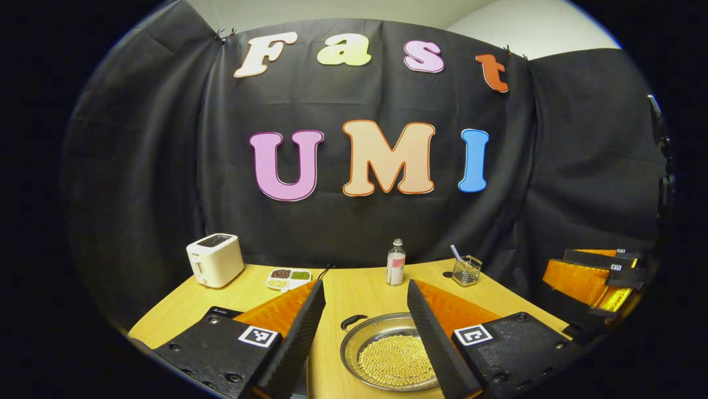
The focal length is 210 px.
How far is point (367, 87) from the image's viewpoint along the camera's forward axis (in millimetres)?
697

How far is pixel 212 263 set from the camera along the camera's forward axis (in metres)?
0.52

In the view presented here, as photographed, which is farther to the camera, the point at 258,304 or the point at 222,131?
the point at 222,131

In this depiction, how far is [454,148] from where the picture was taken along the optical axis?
2.398 feet

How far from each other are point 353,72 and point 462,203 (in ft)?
2.48

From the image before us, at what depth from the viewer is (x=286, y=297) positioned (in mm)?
120

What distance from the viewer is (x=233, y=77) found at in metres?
0.69

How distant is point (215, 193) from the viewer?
756mm

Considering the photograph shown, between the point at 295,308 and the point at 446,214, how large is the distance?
786 millimetres

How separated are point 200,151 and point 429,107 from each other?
1006 mm

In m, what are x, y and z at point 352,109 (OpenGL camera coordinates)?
(-0.009, 0.381, -0.712)

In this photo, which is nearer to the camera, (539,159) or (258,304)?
(258,304)

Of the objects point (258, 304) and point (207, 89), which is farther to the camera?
point (207, 89)

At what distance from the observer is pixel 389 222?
78.1 centimetres

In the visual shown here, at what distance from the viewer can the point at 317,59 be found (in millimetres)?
680

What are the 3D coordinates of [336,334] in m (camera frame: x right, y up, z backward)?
(-0.049, -0.376, -0.412)

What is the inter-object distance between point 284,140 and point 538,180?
1.13 metres

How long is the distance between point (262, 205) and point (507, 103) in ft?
4.01

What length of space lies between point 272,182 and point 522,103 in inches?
48.16

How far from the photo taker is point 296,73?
69.2cm

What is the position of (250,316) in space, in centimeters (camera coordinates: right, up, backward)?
(-5.9, -7.5, -8.9)
